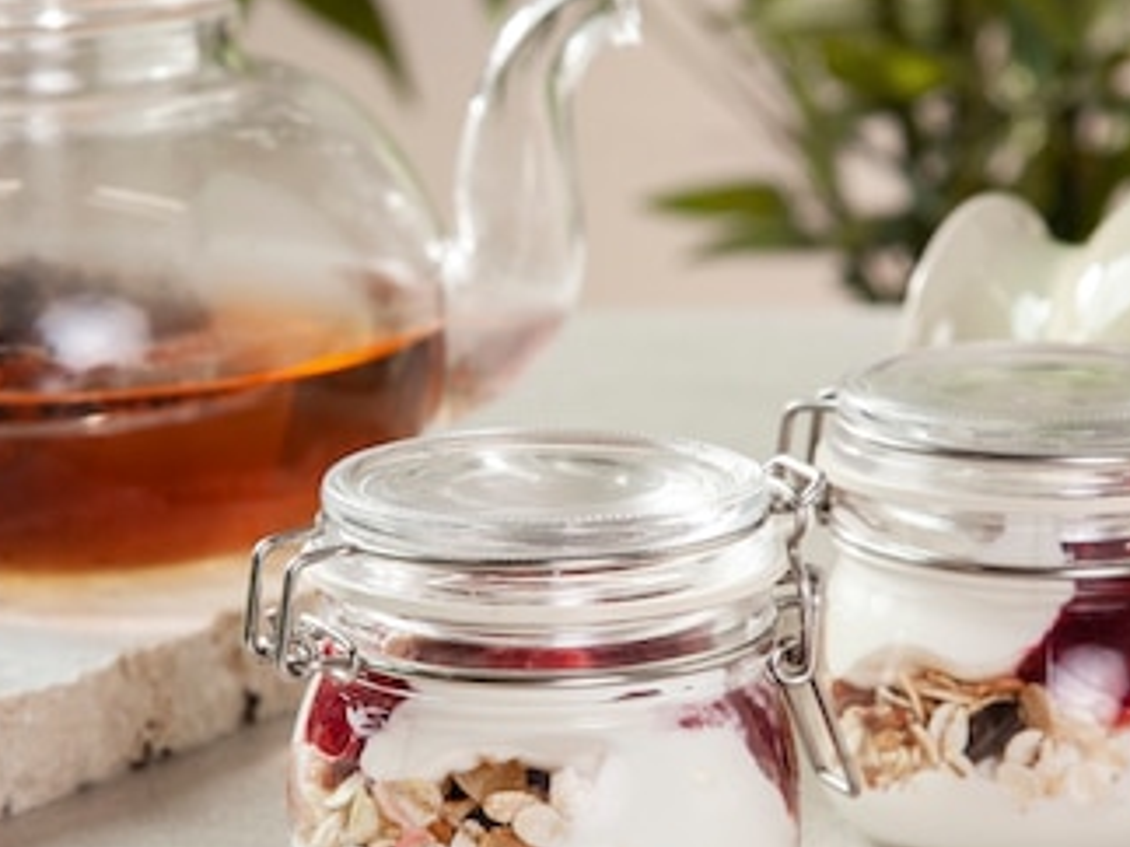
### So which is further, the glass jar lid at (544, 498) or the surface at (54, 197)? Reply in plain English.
The farther one is the surface at (54, 197).

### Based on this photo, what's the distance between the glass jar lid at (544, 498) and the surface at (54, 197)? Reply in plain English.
Estimated: 8.2 in.

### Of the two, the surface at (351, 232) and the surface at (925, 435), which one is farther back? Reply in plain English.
The surface at (351, 232) is deeper.

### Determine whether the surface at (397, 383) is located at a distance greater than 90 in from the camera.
no

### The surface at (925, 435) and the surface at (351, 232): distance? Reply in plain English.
Best guess: 7.5 in.

